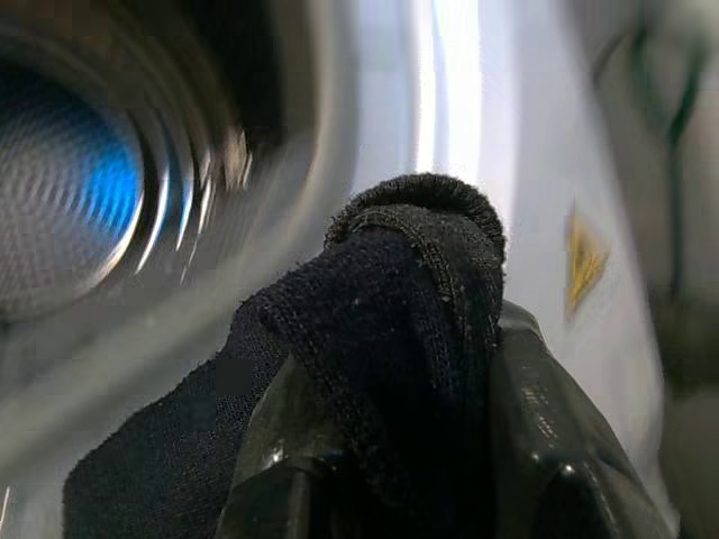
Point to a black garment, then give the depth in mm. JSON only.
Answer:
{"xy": [392, 338], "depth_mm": 62}

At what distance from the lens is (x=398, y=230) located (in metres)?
0.071

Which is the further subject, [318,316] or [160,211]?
[160,211]

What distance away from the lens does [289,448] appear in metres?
0.057

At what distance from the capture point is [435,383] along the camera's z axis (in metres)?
0.064

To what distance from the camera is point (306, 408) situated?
6.1 cm

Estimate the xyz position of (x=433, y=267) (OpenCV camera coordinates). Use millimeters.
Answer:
(10, 0, 66)

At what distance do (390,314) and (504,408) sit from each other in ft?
0.064

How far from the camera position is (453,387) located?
65 millimetres

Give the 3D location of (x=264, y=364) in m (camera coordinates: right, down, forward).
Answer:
(-0.019, 0.019, 0.091)

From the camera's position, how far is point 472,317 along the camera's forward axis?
6.7 cm

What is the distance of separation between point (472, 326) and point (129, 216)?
62.7cm

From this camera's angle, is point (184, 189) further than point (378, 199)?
Yes

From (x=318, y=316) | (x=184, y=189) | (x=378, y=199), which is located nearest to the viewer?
(x=318, y=316)

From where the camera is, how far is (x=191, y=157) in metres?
0.597

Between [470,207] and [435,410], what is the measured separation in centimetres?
4.2

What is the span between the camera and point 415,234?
0.223 feet
